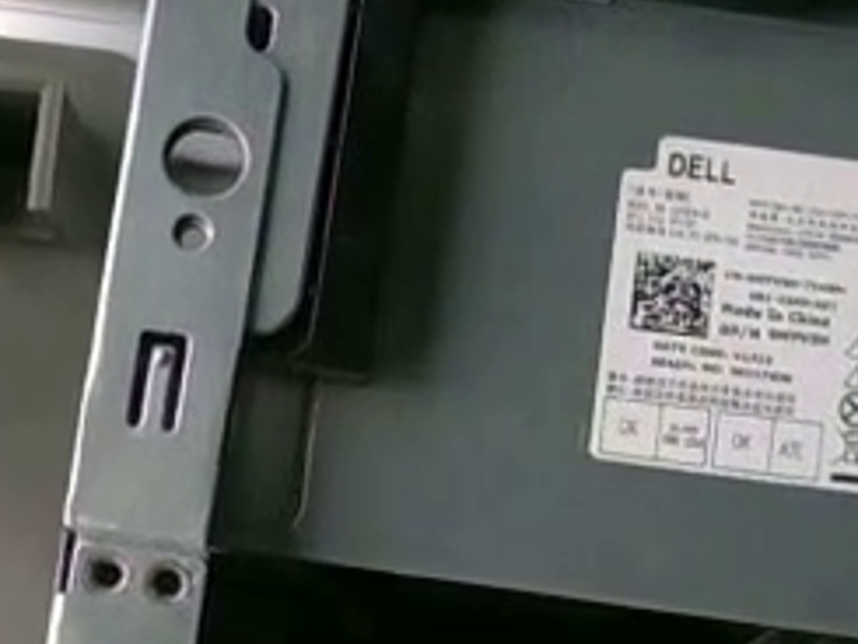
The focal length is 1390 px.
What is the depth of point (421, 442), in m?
0.17
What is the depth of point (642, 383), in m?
0.17
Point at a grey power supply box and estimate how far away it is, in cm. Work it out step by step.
Location: (838, 323)
Edge pixels: (752, 619), (837, 13)
Apparent size = √((837 - 752)² + (619 - 13)²) = 612 px
Actual size ≈ 7.9 cm
Distance from the camera = focal length × actual size / apparent size = 1390 × 7.9 / 612 = 17.9 cm
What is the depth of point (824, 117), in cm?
17.7
